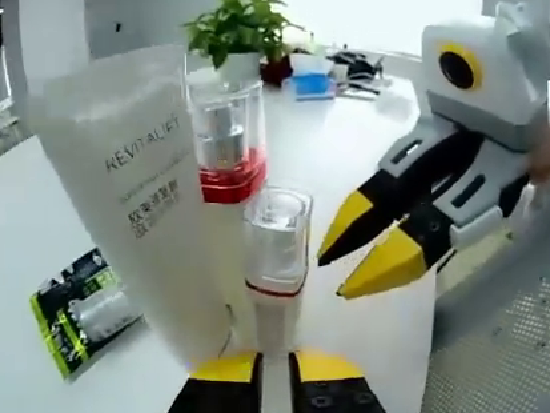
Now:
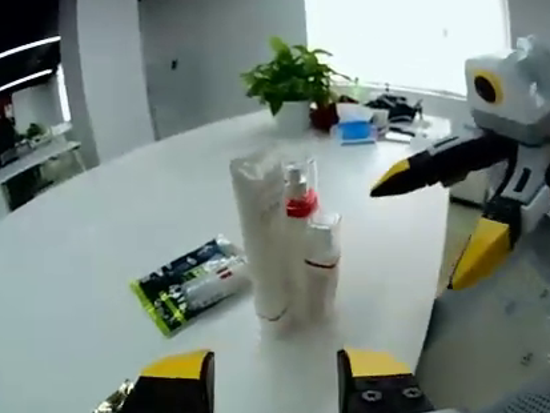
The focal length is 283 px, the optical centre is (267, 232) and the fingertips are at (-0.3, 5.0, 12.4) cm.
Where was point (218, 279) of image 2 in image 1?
[119, 297]
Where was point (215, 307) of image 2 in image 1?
[120, 336]
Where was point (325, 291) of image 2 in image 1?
[283, 326]
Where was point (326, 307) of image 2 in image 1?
[286, 343]
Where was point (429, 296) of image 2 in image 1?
[429, 305]
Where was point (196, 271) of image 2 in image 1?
[102, 276]
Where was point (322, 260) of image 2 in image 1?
[279, 283]
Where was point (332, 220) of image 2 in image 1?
[296, 206]
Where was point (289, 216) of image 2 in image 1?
[211, 201]
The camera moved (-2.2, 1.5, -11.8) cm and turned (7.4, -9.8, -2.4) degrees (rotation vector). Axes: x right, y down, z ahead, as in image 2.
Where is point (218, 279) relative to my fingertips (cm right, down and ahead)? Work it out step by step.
In image 1: (119, 297)
Lens distortion: too large to triangulate
Estimated depth ~ 31.4 cm
Right of the camera ~ -5.6 cm
Down from the camera ~ 5.4 cm
From the fingertips = (right, down, depth) - fingertips = (-5.6, 5.4, 31.4) - (-0.3, 5.0, 12.4) = (-5.3, 0.4, 19.0) cm
Between the fingers? no
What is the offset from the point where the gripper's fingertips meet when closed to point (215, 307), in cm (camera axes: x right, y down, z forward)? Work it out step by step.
In image 1: (120, 336)
Lens distortion: too large to triangulate
Estimated depth ~ 31.8 cm
Right of the camera ~ -6.2 cm
Down from the camera ~ 8.8 cm
From the fingertips = (right, down, depth) - fingertips = (-6.2, 8.8, 31.8) - (-0.3, 5.0, 12.4) = (-5.9, 3.8, 19.4) cm
Between the fingers? no
